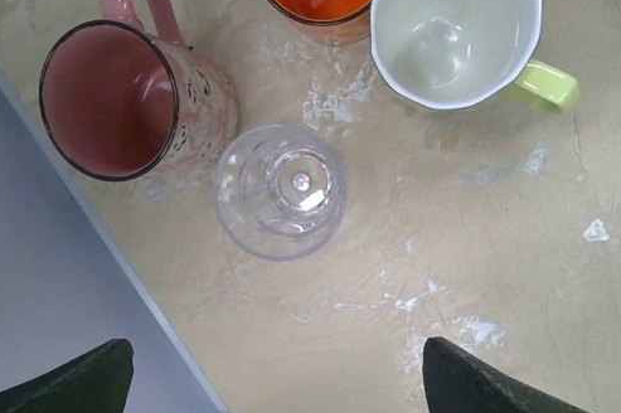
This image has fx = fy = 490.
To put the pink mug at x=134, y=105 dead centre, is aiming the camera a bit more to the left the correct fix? yes
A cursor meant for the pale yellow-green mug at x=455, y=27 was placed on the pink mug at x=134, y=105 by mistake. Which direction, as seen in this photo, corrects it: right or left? right
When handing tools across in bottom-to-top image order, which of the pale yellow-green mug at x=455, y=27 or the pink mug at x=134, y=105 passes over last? the pale yellow-green mug
